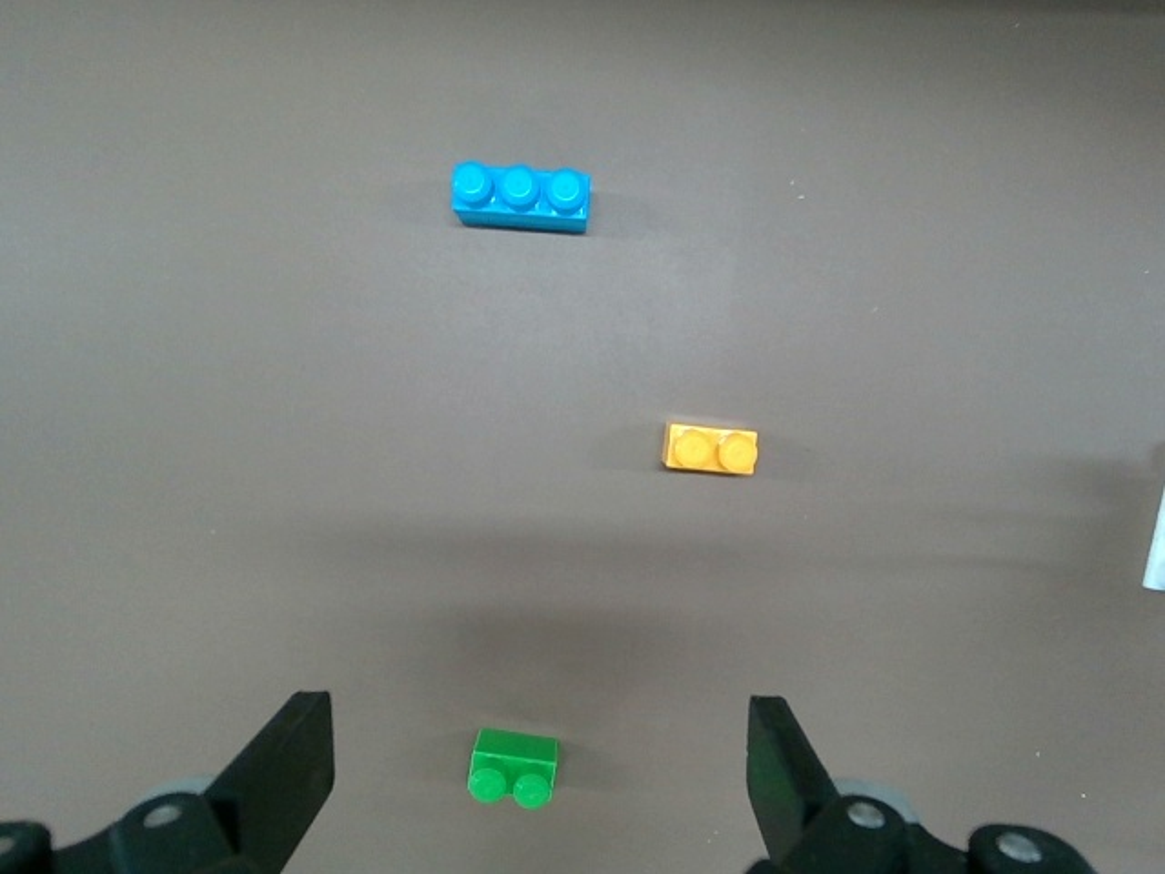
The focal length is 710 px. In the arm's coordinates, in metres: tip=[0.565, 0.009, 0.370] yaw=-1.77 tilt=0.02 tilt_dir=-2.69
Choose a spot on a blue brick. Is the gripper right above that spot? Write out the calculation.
Blue brick: at (523, 199)
Spot straight below the gripper: (570, 477)
Offset right in the picture ≈ -0.027 m
Offset up in the picture ≈ 0.196 m
Picture right, in the arm's axes = (cos(yaw), sin(yaw)) = (cos(-1.77), sin(-1.77)) = (-0.198, -0.980)
Picture up, in the arm's axes = (-sin(yaw), cos(yaw)) = (0.980, -0.198)
Move = offset right * picture right + offset up * picture up = -0.027 * (-0.198, -0.980) + 0.196 * (0.980, -0.198) = (0.197, -0.012) m
Target = tip + move = (0.565, 0.009) + (0.197, -0.012) = (0.762, -0.003) m
Length of the move = sqrt(0.197^2 + (-0.012)^2) = 0.197 m
Lined up (within 0.02 m)? 0.197 >= 0.02, so no
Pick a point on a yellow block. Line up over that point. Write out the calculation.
Yellow block: at (694, 447)
Spot straight below the gripper: (570, 477)
Offset right in the picture ≈ 0.088 m
Offset up in the picture ≈ 0.026 m
Picture right, in the arm's axes = (cos(yaw), sin(yaw)) = (cos(-1.77), sin(-1.77)) = (-0.198, -0.980)
Picture up, in the arm's axes = (-sin(yaw), cos(yaw)) = (0.980, -0.198)
Move = offset right * picture right + offset up * picture up = 0.088 * (-0.198, -0.980) + 0.026 * (0.980, -0.198) = (0.008, -0.091) m
Target = tip + move = (0.565, 0.009) + (0.008, -0.091) = (0.573, -0.082) m
Length of the move = sqrt(0.008^2 + (-0.091)^2) = 0.091 m
Lined up before moving (within 0.02 m)? 0.091 >= 0.02, so no
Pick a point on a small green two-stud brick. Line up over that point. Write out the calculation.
Small green two-stud brick: at (512, 763)
Spot straight below the gripper: (570, 477)
Offset right in the picture ≈ -0.046 m
Offset up in the picture ≈ -0.205 m
Picture right, in the arm's axes = (cos(yaw), sin(yaw)) = (cos(-1.77), sin(-1.77)) = (-0.198, -0.980)
Picture up, in the arm's axes = (-sin(yaw), cos(yaw)) = (0.980, -0.198)
Move = offset right * picture right + offset up * picture up = -0.046 * (-0.198, -0.980) + (-0.205) * (0.980, -0.198) = (-0.192, 0.086) m
Target = tip + move = (0.565, 0.009) + (-0.192, 0.086) = (0.373, 0.095) m
Length of the move = sqrt((-0.192)^2 + 0.086^2) = 0.210 m
Lined up before moving (within 0.02 m)? 0.210 >= 0.02, so no
